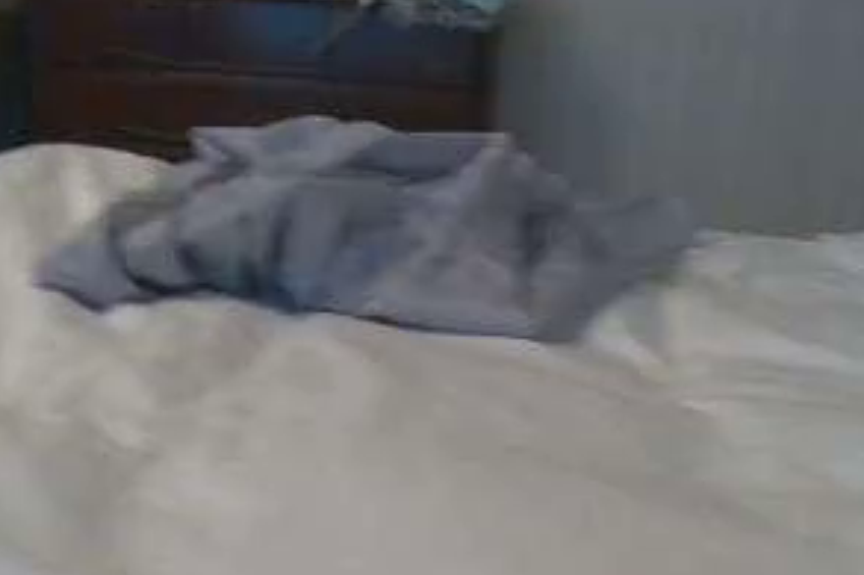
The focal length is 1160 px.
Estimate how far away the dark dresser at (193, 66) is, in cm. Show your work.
Real size: about 114.2 cm
Edges: (32, 58), (491, 83)
Size in the image = sqrt((491 - 32)^2 + (83 - 58)^2) = 460 px
Depth = focal length * real size / size in the image = 1160 * 114.2 / 460 = 288.0 cm
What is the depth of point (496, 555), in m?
0.486
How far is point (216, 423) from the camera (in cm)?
61.1
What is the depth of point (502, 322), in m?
0.828
